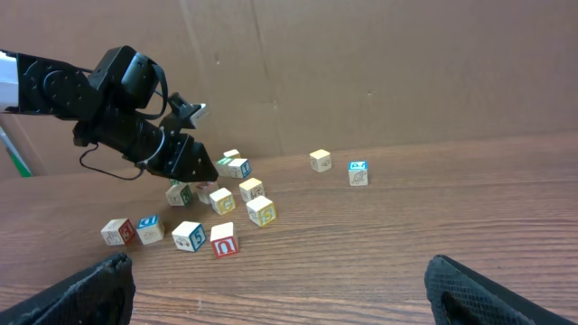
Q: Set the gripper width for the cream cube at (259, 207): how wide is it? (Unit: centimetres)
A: 4.1 centimetres or so.
